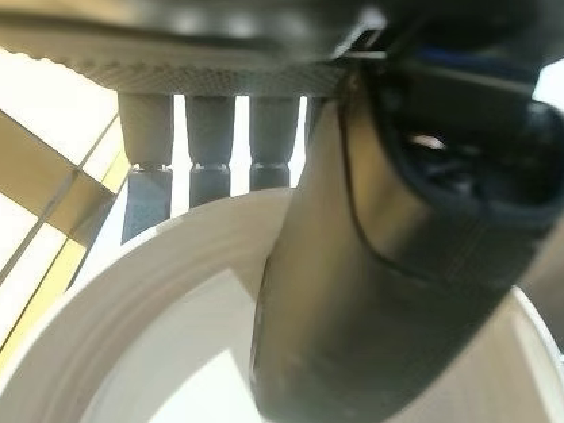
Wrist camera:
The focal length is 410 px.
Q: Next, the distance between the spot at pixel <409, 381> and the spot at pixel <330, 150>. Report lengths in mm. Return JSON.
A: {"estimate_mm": 41}
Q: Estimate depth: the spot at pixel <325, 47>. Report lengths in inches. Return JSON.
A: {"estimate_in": 2.4}
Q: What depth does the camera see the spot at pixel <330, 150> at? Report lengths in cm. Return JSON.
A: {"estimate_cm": 6.2}
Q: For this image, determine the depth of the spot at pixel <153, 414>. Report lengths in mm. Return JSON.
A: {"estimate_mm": 115}
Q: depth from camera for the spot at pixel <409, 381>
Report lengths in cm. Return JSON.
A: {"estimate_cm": 7.1}
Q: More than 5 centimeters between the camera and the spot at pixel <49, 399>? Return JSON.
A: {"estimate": true}
